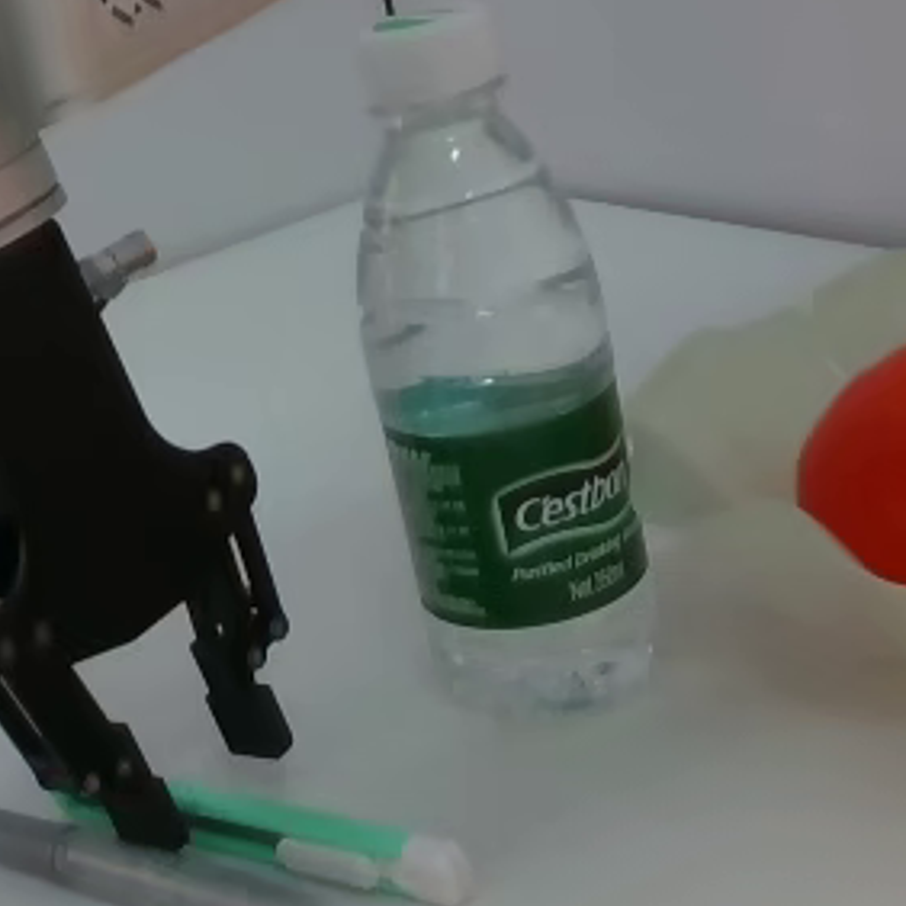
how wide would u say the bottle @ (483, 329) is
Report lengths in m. 0.057 m.
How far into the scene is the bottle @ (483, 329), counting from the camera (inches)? 18.2 in.
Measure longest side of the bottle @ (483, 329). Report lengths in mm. 176 mm.
